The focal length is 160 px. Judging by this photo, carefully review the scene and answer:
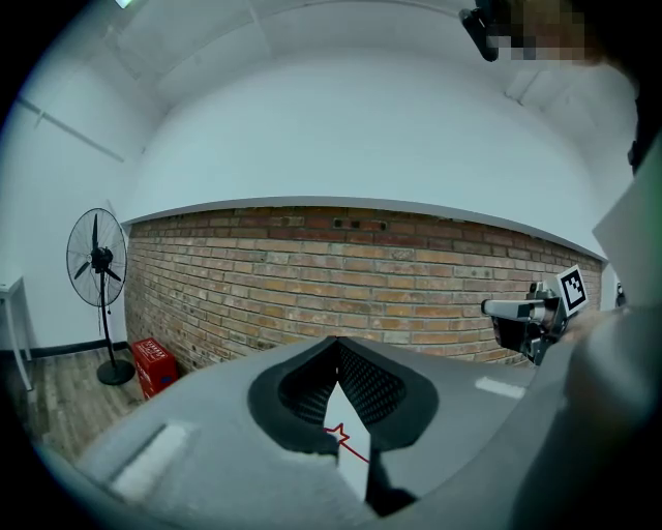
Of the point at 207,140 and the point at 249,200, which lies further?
the point at 207,140

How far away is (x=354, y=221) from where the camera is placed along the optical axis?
2.166 feet

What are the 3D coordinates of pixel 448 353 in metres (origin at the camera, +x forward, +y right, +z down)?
(0.547, 0.522, 0.405)

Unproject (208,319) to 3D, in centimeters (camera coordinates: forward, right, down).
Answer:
(70.6, -68.7, 31.1)

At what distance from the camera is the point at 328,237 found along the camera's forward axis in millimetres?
667

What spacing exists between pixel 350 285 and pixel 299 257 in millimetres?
250

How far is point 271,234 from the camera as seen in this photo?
2.305 ft

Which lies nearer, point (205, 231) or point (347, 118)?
point (347, 118)

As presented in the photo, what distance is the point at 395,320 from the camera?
597 mm

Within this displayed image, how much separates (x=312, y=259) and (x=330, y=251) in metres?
0.084

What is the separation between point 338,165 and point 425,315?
2.309 feet

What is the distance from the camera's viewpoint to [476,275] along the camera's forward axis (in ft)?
1.856

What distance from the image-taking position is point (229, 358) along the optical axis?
2.193ft

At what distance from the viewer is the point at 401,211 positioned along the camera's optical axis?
63.9cm

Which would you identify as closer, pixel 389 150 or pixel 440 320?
pixel 389 150

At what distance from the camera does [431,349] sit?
56.1cm

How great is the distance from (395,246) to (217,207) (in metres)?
0.889

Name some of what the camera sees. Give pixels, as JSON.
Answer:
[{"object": "star", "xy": [338, 430]}]
